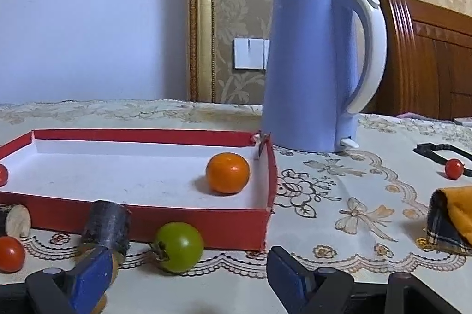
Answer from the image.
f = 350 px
Input: I need to know whether the round green tomato near (179, 245) is narrow enough for fingers that open to 80 mm. Is it?
Output: yes
Input: Could you work out how the small red tomato near (8, 251) must move to reach the round green tomato near (179, 245), in terms of the camera's left/right, up/down and forward/back? Give it in millimetres.
Output: 124 mm to the right, then 10 mm up, then 1 mm forward
